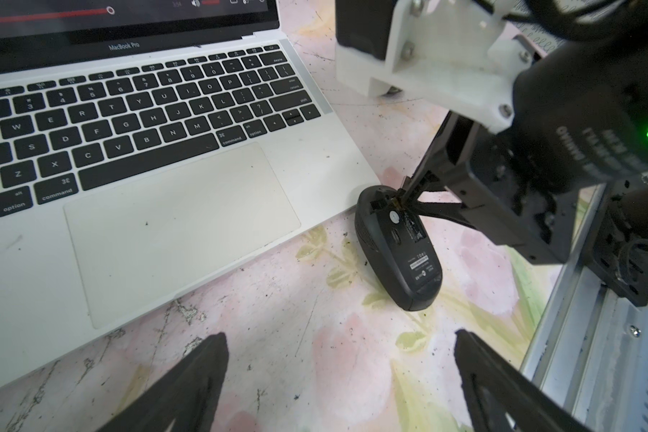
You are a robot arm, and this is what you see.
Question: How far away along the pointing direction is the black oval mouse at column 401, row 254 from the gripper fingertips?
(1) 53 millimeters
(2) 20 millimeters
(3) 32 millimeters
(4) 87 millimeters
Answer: 4

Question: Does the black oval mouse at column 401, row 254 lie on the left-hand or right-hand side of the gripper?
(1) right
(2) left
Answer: 1

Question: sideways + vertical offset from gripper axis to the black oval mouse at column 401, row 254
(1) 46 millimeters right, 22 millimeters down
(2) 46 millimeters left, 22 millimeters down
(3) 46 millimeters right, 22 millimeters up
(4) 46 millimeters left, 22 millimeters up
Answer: 1

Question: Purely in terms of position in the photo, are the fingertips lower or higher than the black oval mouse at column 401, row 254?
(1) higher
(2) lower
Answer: 2

